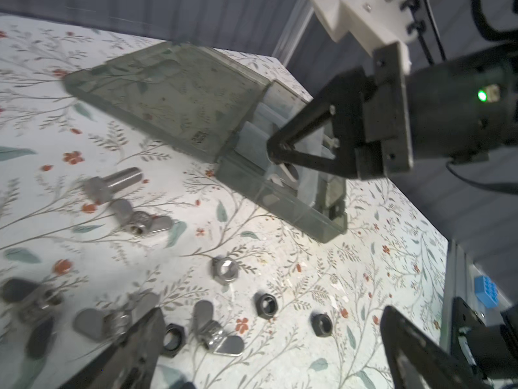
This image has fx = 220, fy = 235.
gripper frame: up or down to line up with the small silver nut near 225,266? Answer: Down.
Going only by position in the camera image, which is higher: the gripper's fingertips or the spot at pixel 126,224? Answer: The spot at pixel 126,224.
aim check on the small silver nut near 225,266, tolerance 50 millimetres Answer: No.
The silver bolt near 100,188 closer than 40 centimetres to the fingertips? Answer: Yes.
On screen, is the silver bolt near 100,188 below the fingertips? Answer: No.
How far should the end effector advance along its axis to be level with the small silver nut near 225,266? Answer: Around 4.6 inches.
